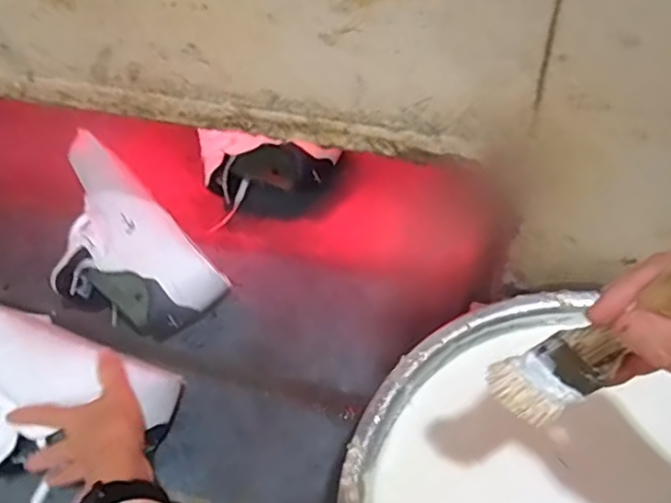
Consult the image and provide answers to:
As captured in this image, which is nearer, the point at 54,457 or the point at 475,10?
the point at 475,10

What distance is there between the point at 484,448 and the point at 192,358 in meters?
0.323

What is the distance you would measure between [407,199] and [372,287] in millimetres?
103

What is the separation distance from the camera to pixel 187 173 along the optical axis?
77.2 cm

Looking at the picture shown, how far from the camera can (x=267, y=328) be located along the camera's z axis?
628 millimetres

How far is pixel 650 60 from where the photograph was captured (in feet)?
1.043

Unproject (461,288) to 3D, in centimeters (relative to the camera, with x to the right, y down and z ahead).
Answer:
(12.0, 3.6, 58.0)

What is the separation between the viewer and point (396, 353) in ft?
1.909

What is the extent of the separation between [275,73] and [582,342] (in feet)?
0.848

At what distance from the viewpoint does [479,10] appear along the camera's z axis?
32.5 centimetres

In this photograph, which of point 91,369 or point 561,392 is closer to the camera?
point 561,392

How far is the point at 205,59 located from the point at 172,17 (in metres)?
0.033

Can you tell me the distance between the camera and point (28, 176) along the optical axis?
794mm

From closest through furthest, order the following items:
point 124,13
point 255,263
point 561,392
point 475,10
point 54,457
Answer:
point 561,392
point 475,10
point 124,13
point 54,457
point 255,263

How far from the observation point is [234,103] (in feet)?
1.454

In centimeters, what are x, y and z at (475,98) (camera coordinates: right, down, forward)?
(8.5, -9.3, 37.4)

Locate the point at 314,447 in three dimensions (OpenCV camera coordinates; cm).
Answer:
(-1.9, 17.7, 54.0)

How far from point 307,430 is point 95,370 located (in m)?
0.196

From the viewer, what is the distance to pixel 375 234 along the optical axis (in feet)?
2.150

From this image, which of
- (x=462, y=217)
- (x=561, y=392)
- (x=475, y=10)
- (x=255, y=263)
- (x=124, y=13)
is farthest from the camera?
(x=255, y=263)

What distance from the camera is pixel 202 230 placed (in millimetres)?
715

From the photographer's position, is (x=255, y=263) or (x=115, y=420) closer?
(x=115, y=420)

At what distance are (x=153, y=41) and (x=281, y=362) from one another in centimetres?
32.1
